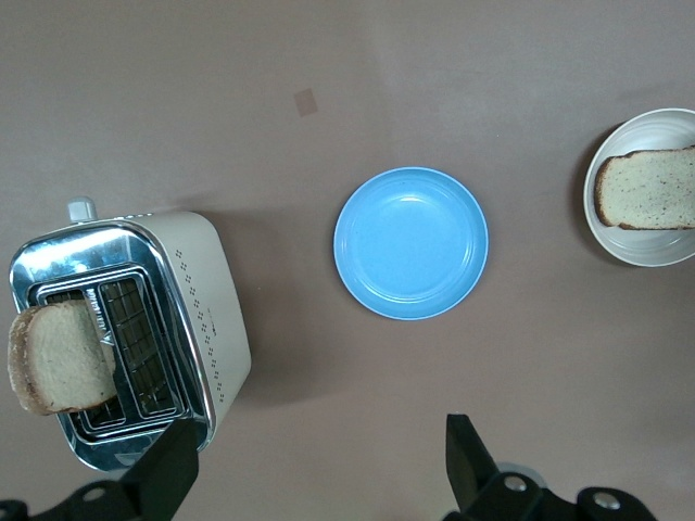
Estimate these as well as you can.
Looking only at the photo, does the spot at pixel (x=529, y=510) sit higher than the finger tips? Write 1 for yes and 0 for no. 0.
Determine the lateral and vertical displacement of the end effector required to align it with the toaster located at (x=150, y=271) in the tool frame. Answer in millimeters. Left: 175 millimeters, up: 36 millimeters.
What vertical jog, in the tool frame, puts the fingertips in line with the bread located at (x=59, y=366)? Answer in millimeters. Down: 46 millimeters.
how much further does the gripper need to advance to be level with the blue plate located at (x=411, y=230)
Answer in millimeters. 397 millimeters.
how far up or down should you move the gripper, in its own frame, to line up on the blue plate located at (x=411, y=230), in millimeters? Up: 73 millimeters.
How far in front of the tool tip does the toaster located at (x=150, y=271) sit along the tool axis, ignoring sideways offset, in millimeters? 226 millimeters.
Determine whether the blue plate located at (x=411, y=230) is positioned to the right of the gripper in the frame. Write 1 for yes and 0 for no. 1
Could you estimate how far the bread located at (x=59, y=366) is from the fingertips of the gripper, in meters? 0.324 meters.
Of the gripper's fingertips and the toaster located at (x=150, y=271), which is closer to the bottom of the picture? The gripper's fingertips.
